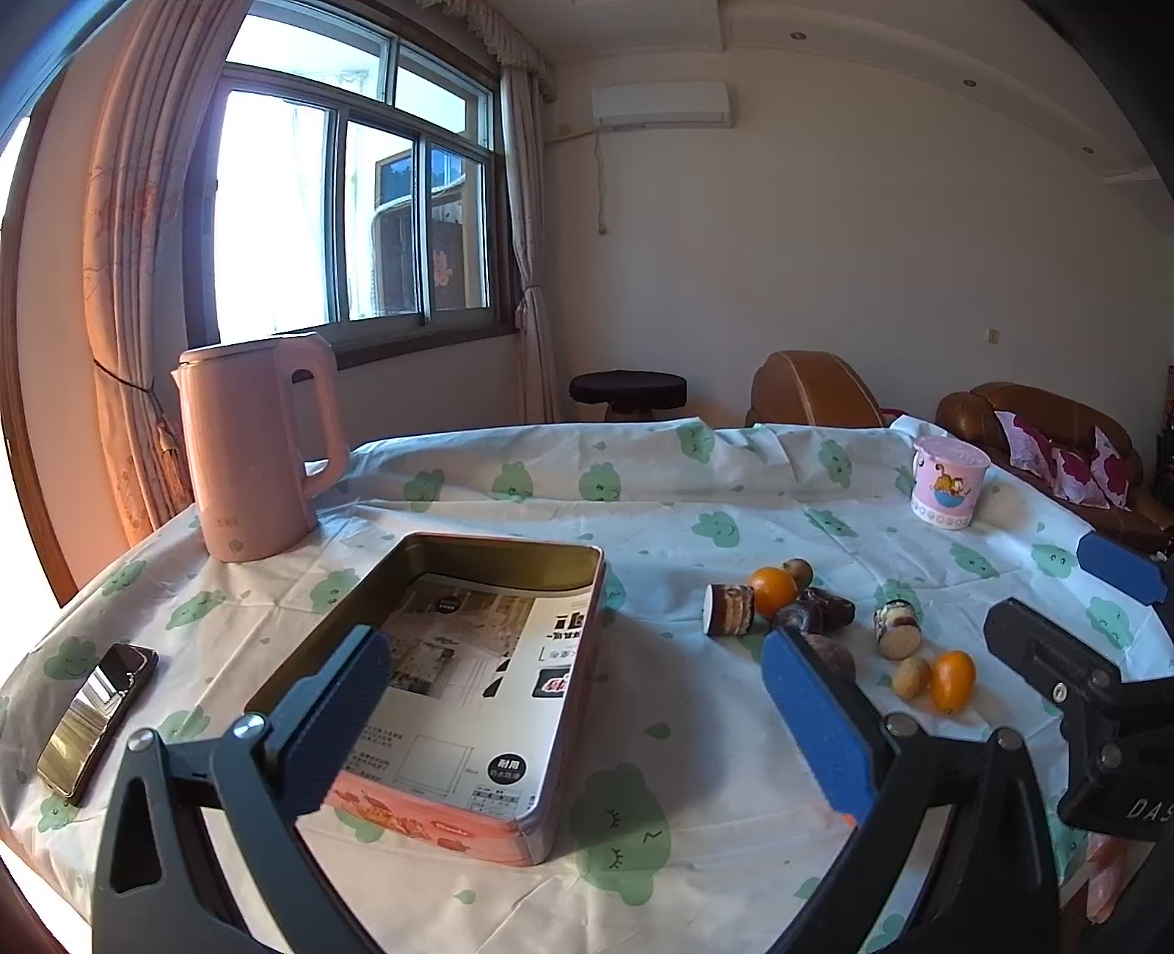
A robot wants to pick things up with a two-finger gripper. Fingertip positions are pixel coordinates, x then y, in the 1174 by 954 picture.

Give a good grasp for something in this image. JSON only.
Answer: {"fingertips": [[878, 605], [904, 669]]}

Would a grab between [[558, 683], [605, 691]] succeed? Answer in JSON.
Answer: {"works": true}

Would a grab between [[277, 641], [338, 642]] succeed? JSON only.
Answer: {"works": false, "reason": "finger_hits_object"}

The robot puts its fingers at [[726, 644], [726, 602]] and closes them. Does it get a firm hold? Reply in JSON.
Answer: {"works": true}

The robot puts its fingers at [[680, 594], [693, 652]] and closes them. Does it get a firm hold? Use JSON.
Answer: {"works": false, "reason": "slips"}

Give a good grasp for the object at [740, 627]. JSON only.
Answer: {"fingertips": [[702, 594], [712, 652]]}

